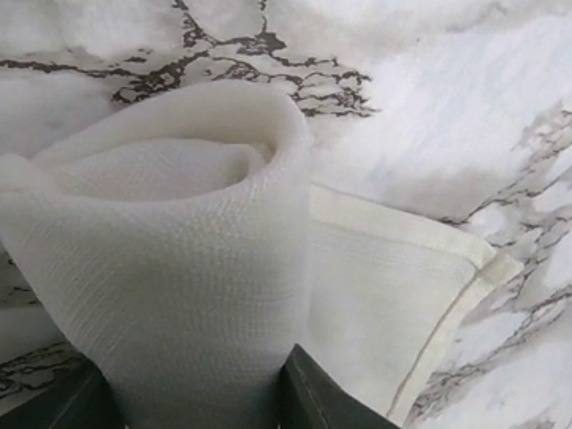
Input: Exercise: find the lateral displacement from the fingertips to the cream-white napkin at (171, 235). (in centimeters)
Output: 0.3 centimeters left
